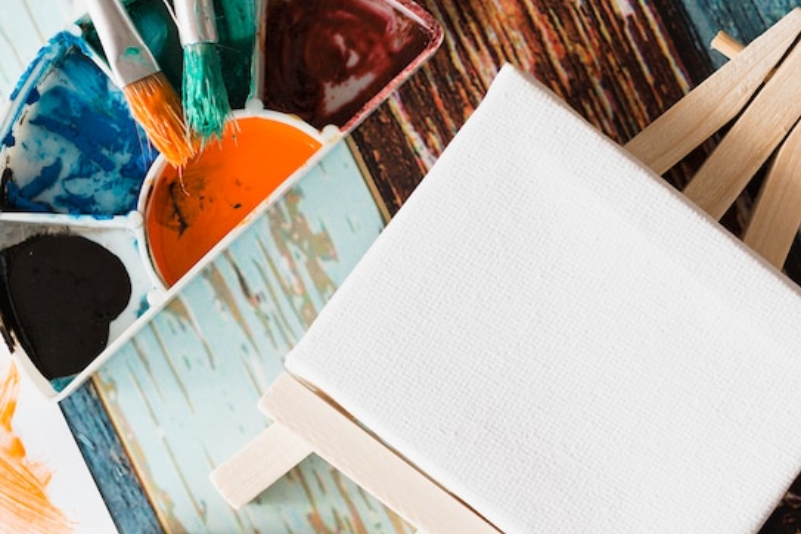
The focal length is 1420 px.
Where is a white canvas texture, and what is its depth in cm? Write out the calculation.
Position in the image: (587, 359)
Endpoints: (401, 208), (769, 509)
Span in pixels = sqrt((769 - 401)**2 + (509 - 208)**2) = 475 px
Real span ~ 9.0 cm
Distance from the camera = focal length * real span / span in pixels = 1420 * 9.0 / 475 = 26.9 cm
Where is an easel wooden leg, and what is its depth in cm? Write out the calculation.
Position in the image: (258, 465)
Endpoints: (220, 493), (300, 437)
Span in pixels = sqrt((300 - 220)**2 + (493 - 437)**2) = 98 px
Real span ~ 2.0 cm
Distance from the camera = focal length * real span / span in pixels = 1420 * 2.0 / 98 = 29.0 cm
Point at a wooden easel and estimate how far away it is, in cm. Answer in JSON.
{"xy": [761, 127], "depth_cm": 29.0}
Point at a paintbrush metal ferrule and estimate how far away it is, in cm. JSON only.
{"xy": [102, 3], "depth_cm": 29.2}
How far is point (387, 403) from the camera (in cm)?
27.1
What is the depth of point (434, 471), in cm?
27.4
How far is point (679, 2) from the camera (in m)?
0.317
